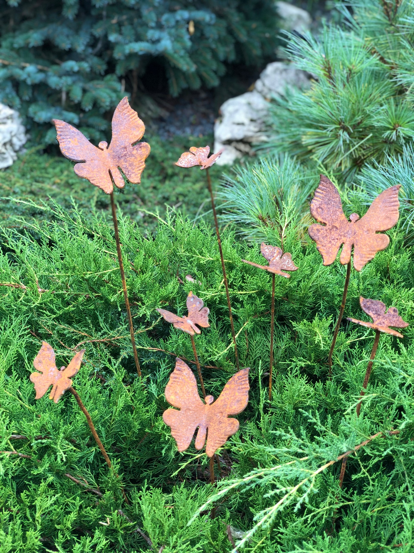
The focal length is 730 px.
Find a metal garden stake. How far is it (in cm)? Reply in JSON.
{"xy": [108, 169], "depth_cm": 99.5}
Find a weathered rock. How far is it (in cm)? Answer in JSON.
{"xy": [253, 112], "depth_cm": 229.7}
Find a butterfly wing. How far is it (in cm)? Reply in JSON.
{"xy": [184, 402], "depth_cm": 99.1}
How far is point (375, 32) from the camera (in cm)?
189.0
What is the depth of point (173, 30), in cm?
215.8
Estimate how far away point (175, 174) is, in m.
2.21
